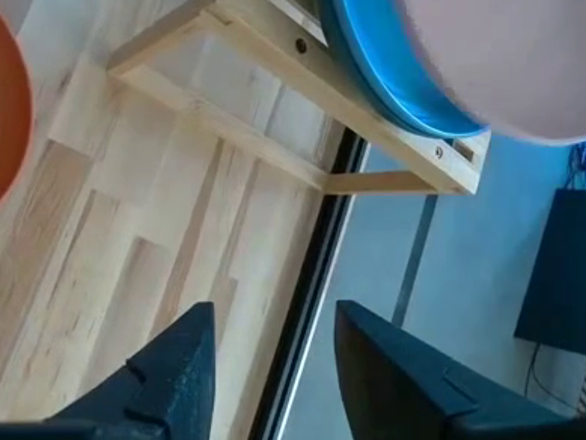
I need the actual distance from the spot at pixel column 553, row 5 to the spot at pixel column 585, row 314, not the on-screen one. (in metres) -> 2.599 m
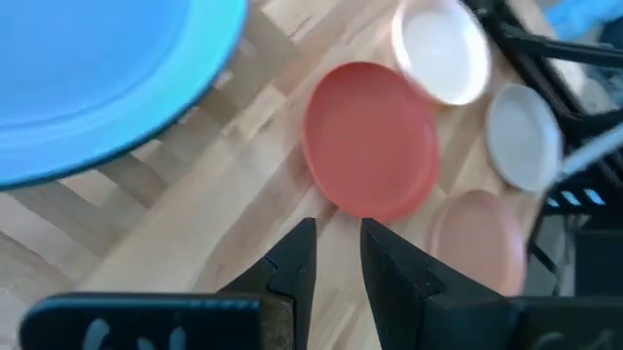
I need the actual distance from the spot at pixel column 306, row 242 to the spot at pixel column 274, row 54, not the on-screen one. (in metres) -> 0.136 m
